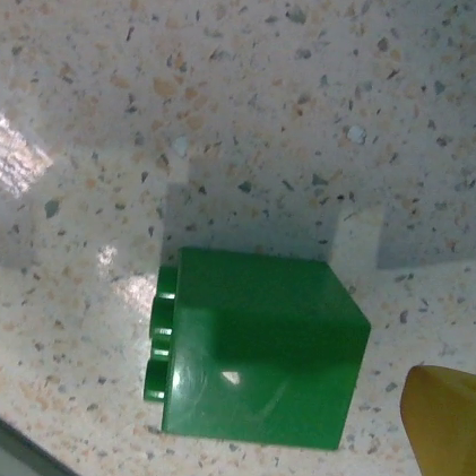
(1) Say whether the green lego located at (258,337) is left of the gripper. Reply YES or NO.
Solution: NO
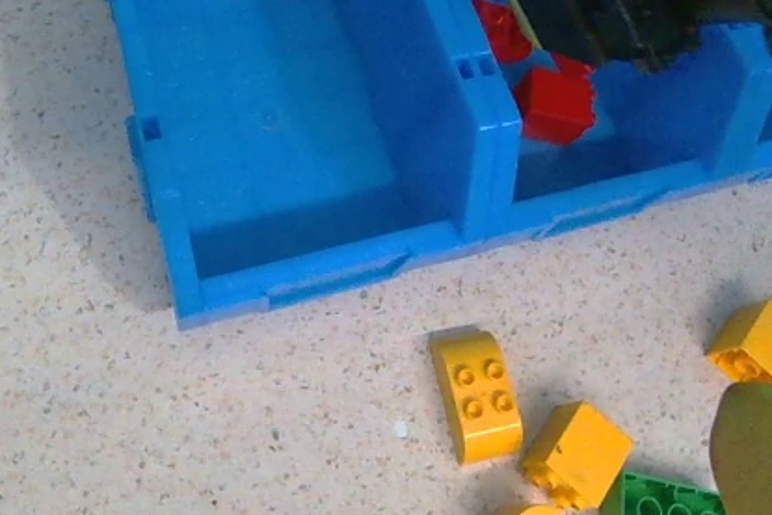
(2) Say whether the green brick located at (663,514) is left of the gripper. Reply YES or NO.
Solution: NO
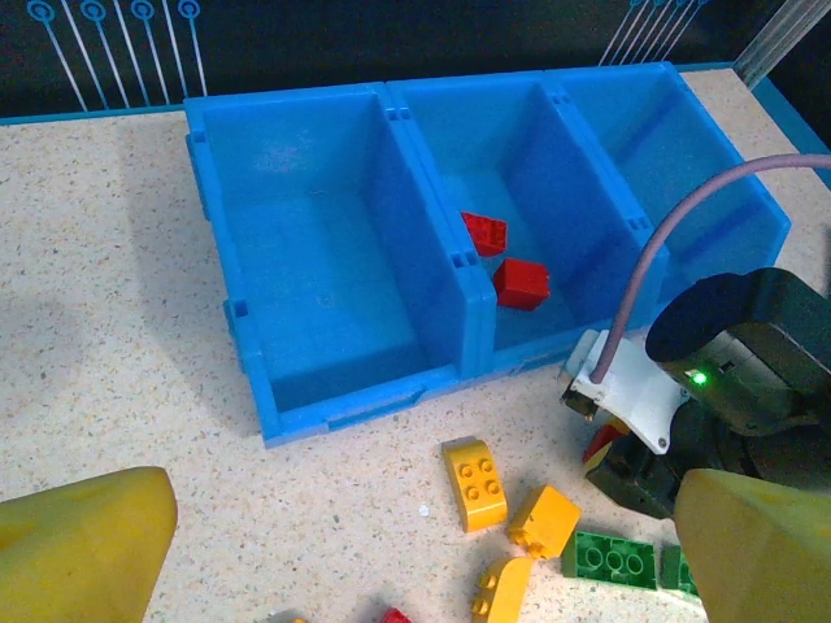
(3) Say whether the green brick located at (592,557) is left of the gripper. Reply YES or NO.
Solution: NO
